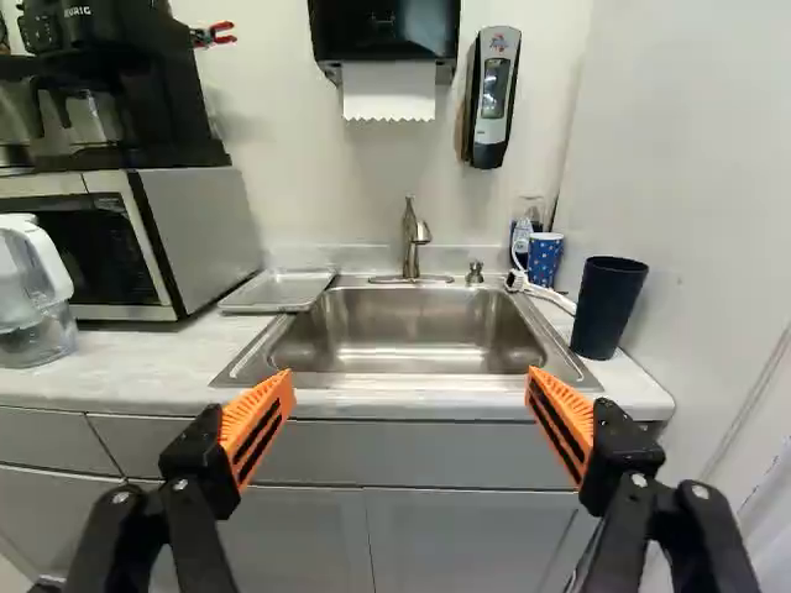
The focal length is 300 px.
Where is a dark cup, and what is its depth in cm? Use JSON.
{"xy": [607, 307], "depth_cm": 48.5}
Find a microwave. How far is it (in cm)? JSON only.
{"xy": [204, 235], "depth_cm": 68.2}
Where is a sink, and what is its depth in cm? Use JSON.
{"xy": [407, 332], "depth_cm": 90.2}
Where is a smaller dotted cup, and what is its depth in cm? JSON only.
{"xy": [544, 260], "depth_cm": 78.8}
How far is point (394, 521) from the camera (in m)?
0.571
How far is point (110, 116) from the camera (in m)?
0.604
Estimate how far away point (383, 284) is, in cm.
88.2
